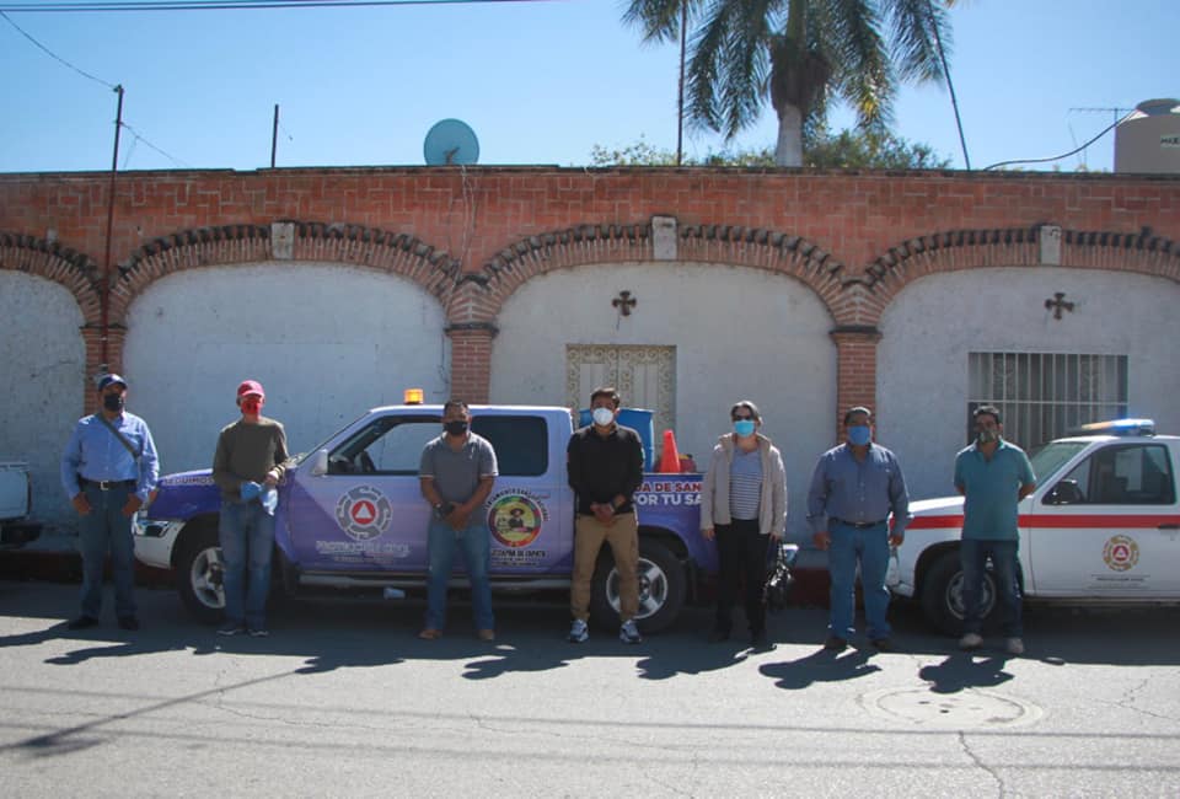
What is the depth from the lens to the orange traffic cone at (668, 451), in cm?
926.6
